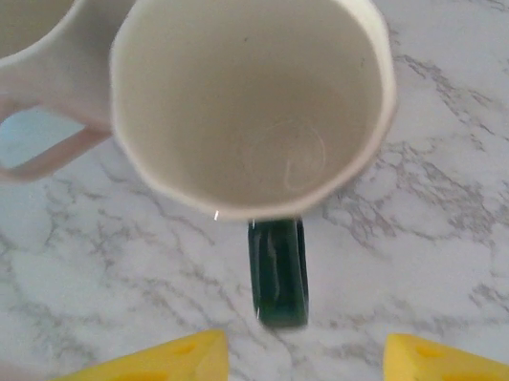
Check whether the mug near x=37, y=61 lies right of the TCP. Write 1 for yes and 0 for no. 0
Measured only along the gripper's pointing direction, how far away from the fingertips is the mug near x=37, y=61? Roughly 2.6 in
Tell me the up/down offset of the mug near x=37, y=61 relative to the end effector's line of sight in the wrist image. Up: 2.5 in
